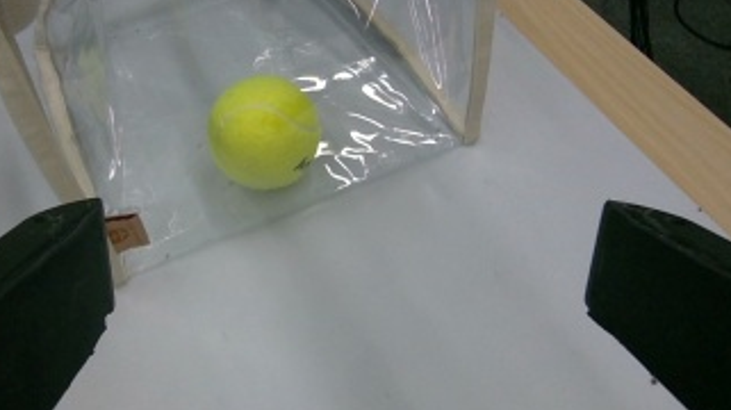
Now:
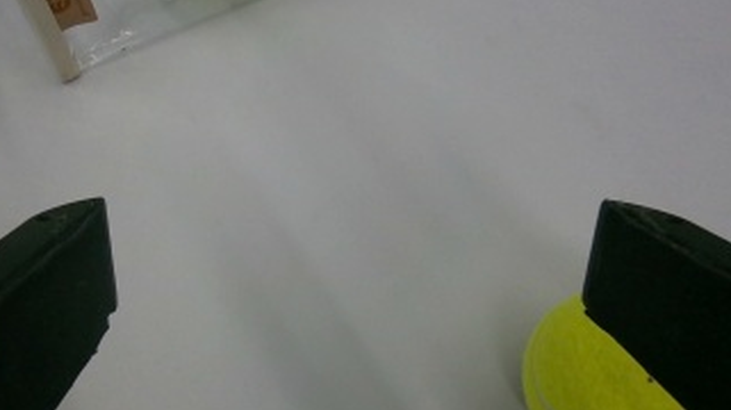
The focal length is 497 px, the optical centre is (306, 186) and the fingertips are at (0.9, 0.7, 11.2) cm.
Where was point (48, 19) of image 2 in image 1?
[108, 246]
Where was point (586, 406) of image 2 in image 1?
out of view
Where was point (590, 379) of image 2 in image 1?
out of view
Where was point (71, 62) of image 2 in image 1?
[121, 271]
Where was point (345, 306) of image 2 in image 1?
out of view
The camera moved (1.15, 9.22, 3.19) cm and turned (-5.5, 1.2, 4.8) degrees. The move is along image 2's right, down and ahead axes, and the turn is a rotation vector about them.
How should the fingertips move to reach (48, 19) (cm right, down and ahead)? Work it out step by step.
In image 1: (108, 246)
Lens distortion: small
With the camera's turn undone = (108, 246) rotated by (5.5, -1.2, -4.8) degrees = (101, 215)
Shift in y = 215 - 19 = 196 px
Pixels from centre = 215 - 186 = 29 px
Depth = (focal length * move down - pixels from centre * move ahead) / shift = (497 * 9.22 - 29 * 3.19) / 196 = (4582.34 - 92.51) / 196 = 4489.83 / 196 = 22.9 cm
Right of the camera ~ -12.0 cm
Down from the camera ~ -7.8 cm
From the fingertips = (right, down, depth) - fingertips = (-12.0, -7.8, 22.9) - (0.9, 0.7, 11.2) = (-12.9, -8.5, 11.7) cm
If I closed now, would that point be between the fingertips? no
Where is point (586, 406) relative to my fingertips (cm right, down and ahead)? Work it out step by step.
In image 1: out of view, so can't triangulate
Estimated depth ~ 14.1 cm
Right of the camera = (x - centre x) * depth / focal length = (586 - 306) * 14.1 / 497 = 7.9 cm
Down from the camera = (y - centre y) * depth / focal length = (406 - 186) * 14.1 / 497 = 6.2 cm
From the fingertips = (right, down, depth) - fingertips = (7.9, 6.2, 14.1) - (0.9, 0.7, 11.2) = (7.0, 5.5, 2.9) cm
If I closed now, would that point be between the fingertips? no
